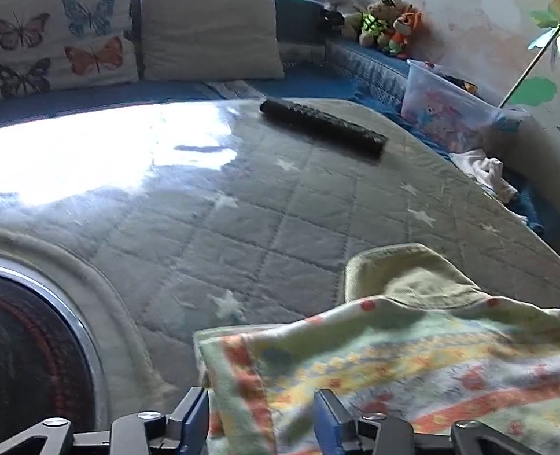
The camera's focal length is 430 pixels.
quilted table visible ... Yes.
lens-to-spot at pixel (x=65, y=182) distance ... 32.1 cm.
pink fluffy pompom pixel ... Can't see any pink fluffy pompom.
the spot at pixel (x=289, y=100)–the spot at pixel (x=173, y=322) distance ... 40.4 cm.
